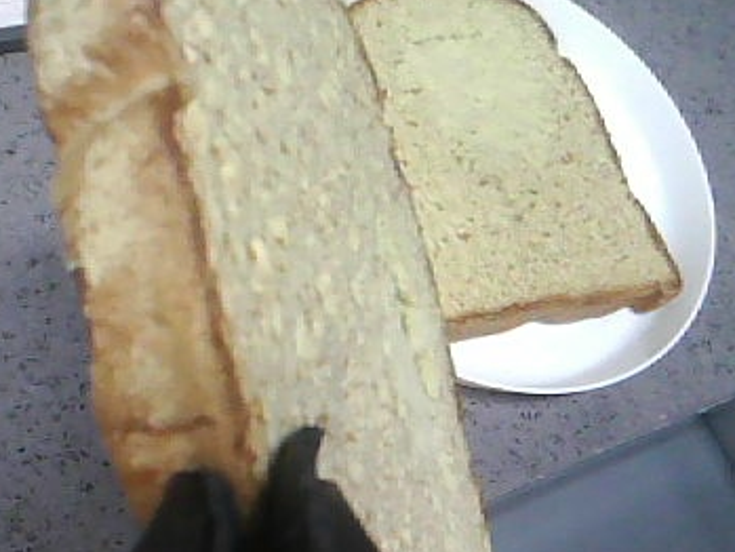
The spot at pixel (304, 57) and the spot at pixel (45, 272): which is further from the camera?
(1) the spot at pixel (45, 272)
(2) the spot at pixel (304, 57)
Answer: 1
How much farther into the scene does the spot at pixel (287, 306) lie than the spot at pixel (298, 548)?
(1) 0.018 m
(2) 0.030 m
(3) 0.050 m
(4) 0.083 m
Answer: 2
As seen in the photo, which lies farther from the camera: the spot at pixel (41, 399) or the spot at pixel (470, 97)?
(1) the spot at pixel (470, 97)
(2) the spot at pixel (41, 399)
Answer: 1
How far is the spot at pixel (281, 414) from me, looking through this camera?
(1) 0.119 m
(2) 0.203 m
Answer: 1
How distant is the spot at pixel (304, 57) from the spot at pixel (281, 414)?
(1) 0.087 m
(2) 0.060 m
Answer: 2
